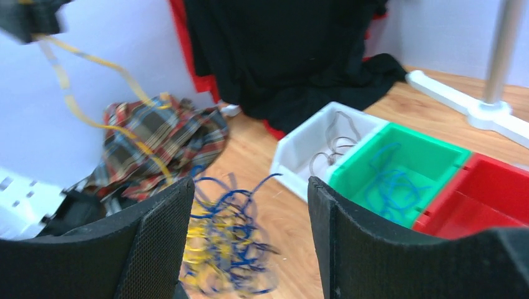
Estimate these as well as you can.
Query: How far does the hand have to reach forward to get level with the metal pole at [509, 22] in centimetres?
Result: ~28.2 centimetres
Query: Is the metal pole at [509, 22] found on the right side of the jaws from the camera's view?
Result: yes
Query: distance left right from fingers to the white bin at [304, 142] in centimetres?
Result: 8.3 centimetres to the right
Query: What advance is still needed to bring the fingertips level with the white bin at [304, 142] in centimetres?
Result: ~24.9 centimetres
